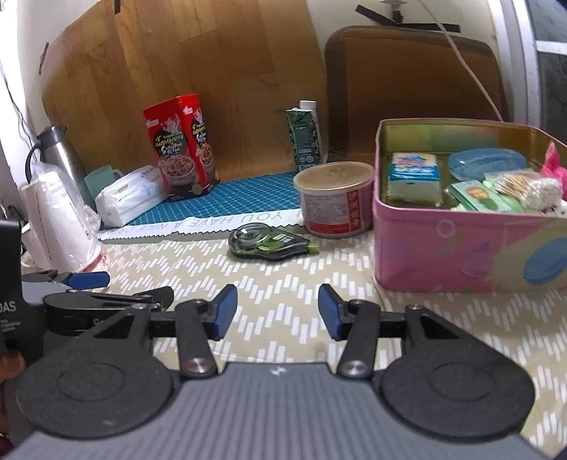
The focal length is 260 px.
> Need depth of the spot at (170,323) from the camera. (Unit: mm)
Around 84mm.
> Please tell me the depth of the spot at (240,120) as seen from the camera. (Unit: mm)
Roughly 482mm.
> Length of the straight line joining the spot at (341,10) and the spot at (240,120) (mm)?
That's roughly 299mm.
> Based on this photo, what's the distance between the spot at (301,310) and the spot at (294,33) (mm)?
Around 449mm.
